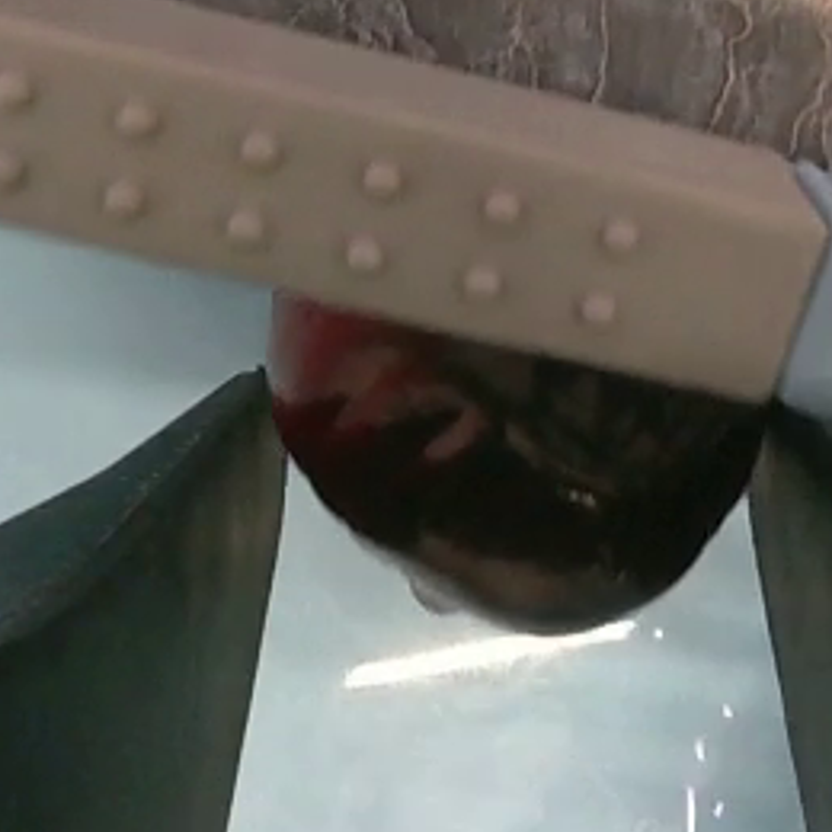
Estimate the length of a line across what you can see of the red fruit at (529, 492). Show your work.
Real size: about 4.1 cm
Endpoints: (281, 434), (711, 535)
Size in the image = sqrt((711 - 281)^2 + (535 - 434)^2) = 442 px
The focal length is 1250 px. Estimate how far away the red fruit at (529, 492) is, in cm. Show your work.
Distance = focal length * real size / size in the image = 1250 * 4.1 / 442 = 11.6 cm
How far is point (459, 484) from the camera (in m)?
0.110
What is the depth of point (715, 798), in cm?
18.0
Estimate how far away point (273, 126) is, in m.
0.076
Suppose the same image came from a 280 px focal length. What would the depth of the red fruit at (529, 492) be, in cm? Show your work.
Distance = focal length * real size / size in the image = 280 * 4.1 / 442 = 2.6 cm
